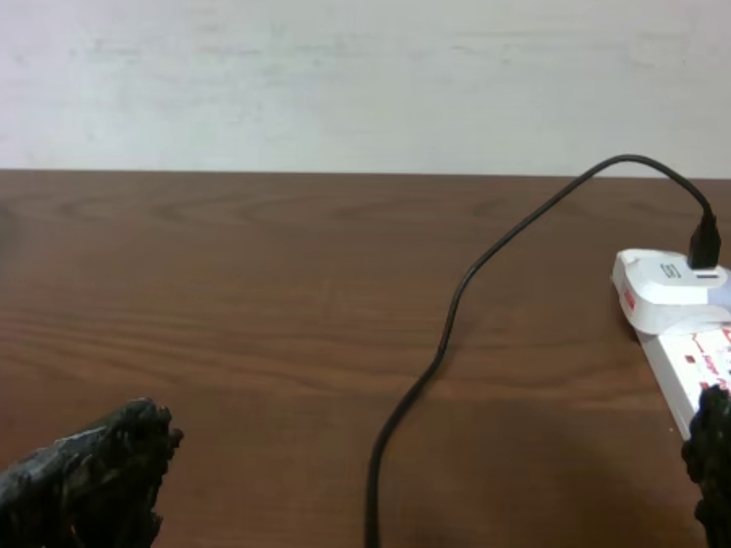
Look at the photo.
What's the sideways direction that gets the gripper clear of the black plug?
left
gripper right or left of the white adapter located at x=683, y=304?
left
